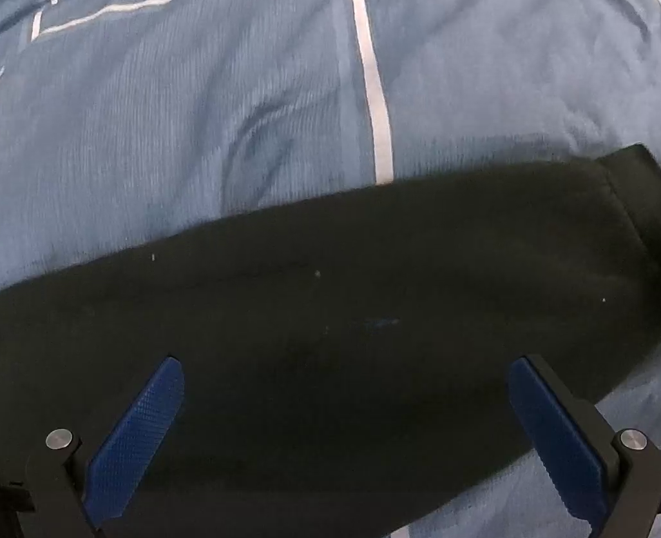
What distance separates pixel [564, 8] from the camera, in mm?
approximately 216 mm
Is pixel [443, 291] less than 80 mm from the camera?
no
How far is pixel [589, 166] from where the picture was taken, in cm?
approximately 17.3 cm
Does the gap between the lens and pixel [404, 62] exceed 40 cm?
no
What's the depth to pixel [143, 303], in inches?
approximately 6.2 in
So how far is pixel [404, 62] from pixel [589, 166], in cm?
approximately 11.7 cm
